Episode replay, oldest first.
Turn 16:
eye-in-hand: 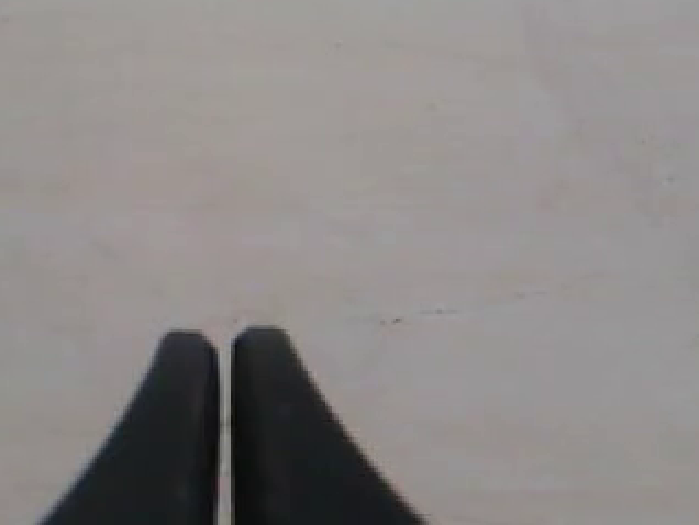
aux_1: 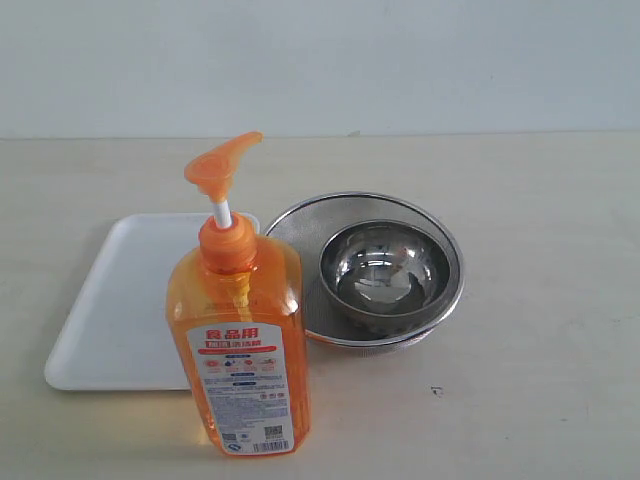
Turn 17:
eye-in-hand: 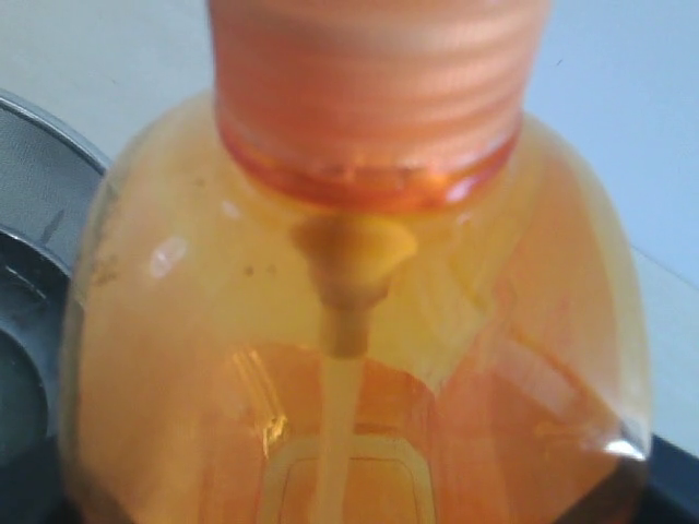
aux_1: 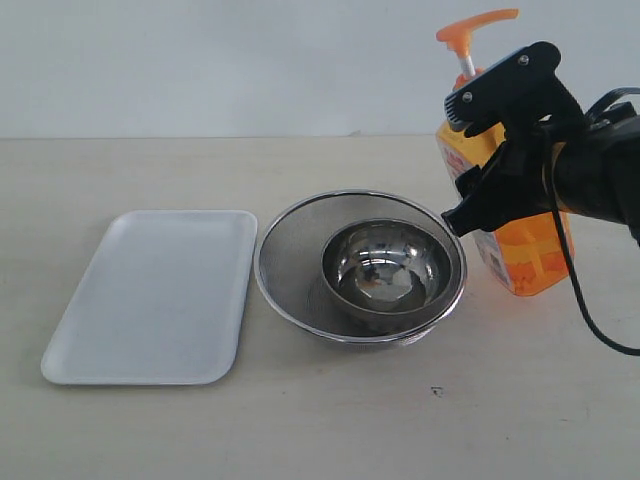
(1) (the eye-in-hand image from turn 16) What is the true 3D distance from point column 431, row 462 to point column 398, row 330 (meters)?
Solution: 0.046 m
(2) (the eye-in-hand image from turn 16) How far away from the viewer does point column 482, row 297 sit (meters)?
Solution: 0.353 m
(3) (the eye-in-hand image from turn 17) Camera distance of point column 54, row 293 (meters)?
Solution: 0.213 m
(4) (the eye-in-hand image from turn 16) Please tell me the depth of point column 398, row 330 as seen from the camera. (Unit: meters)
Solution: 0.341 m
